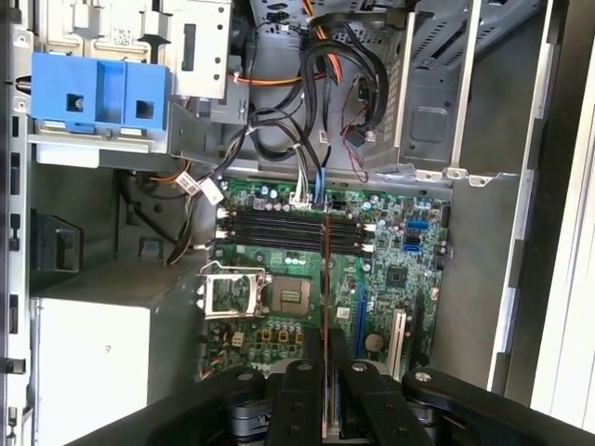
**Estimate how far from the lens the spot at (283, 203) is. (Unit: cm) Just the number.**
38.0

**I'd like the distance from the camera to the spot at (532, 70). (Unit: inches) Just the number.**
10.1

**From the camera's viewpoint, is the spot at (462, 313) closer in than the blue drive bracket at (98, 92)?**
No

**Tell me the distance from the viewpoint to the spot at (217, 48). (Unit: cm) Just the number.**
22.5

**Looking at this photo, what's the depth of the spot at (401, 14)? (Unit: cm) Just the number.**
24.2

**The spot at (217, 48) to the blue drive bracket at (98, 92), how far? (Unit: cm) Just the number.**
7.7

